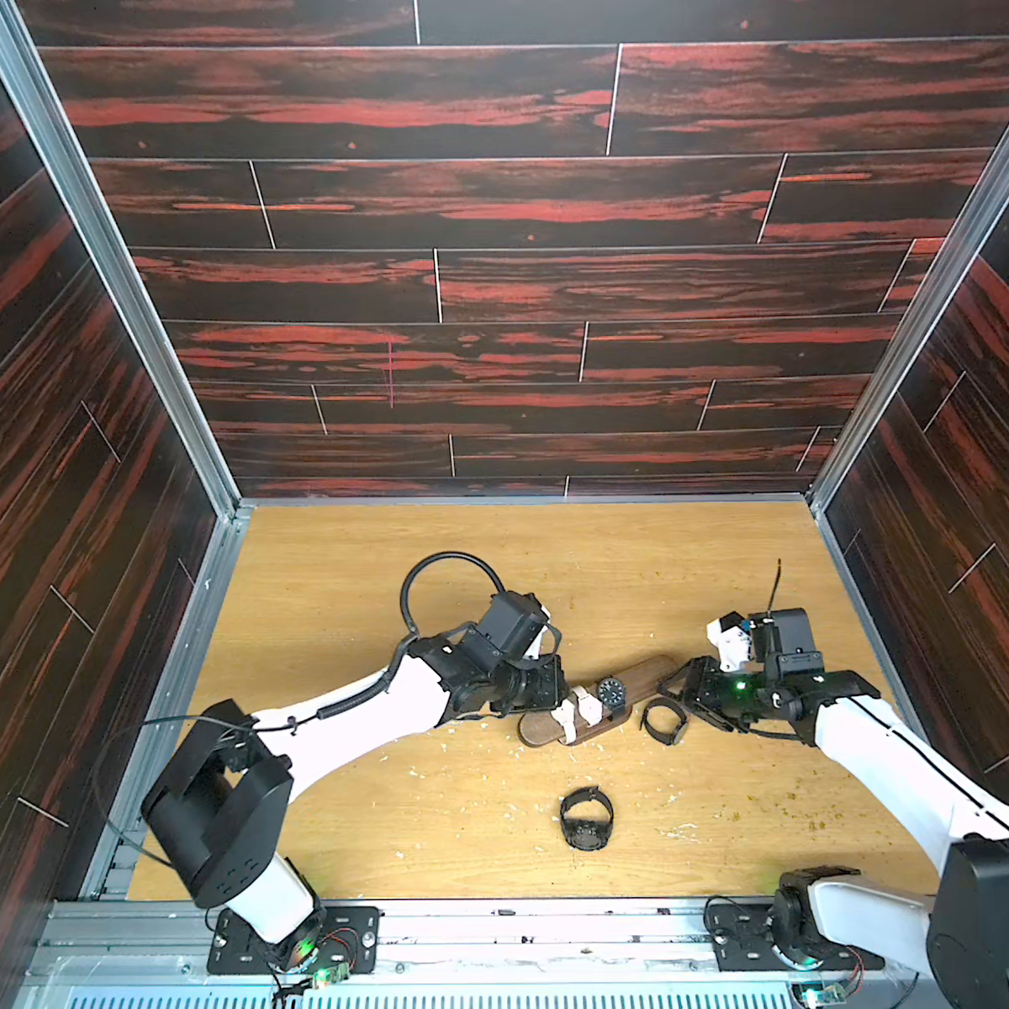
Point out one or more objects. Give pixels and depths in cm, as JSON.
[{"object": "black watch by stand", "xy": [645, 722], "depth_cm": 92.4}]
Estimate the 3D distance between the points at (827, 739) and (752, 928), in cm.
32.1
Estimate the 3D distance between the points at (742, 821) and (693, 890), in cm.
12.0
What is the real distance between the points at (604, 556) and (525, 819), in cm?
49.7
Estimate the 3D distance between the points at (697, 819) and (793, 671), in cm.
29.5
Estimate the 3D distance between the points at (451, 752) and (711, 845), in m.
0.376
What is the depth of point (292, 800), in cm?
46.8
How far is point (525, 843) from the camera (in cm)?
83.0
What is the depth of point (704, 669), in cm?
76.5
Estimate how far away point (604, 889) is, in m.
0.795
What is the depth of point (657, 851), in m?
0.822
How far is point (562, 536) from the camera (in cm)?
117.4
